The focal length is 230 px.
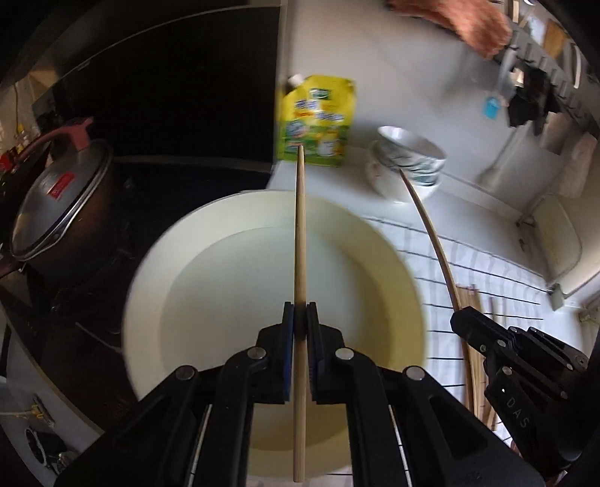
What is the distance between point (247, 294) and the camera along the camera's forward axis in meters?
0.246

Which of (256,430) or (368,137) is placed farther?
(368,137)

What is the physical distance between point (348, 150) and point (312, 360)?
0.424 m

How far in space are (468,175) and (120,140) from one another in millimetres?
802

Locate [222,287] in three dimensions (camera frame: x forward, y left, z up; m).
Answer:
(0.247, 0.087, -0.041)

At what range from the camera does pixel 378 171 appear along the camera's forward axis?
32.9 centimetres

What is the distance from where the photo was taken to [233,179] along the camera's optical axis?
1.258 ft

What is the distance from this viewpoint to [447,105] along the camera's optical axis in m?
0.293

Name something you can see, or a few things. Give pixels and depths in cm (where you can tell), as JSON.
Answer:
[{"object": "wooden chopstick", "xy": [299, 240]}, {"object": "big white basin", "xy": [188, 270], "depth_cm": 25.2}, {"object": "metal rack", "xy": [555, 232]}, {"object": "lidded dark pot", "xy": [56, 199]}]

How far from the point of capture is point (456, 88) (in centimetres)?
25.9

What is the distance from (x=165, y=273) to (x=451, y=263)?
0.412 meters

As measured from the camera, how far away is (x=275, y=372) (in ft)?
0.223

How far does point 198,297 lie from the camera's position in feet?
0.776

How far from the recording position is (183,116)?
322 mm

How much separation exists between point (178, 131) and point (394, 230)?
0.425m

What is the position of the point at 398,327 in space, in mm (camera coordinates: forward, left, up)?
(227, -110, -84)

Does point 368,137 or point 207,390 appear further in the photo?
point 368,137

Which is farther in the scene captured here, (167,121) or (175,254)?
(167,121)
